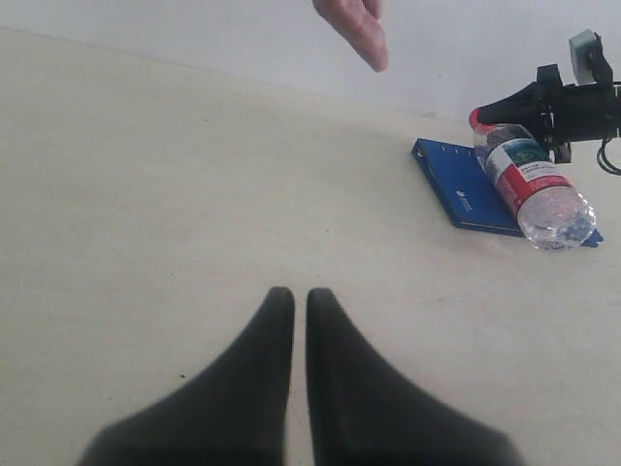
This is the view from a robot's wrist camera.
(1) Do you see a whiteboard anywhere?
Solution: No.
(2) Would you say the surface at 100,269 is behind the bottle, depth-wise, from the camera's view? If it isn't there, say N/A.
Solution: No.
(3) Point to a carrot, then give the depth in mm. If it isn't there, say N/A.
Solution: N/A
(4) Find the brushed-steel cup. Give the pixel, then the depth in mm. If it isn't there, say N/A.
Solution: N/A
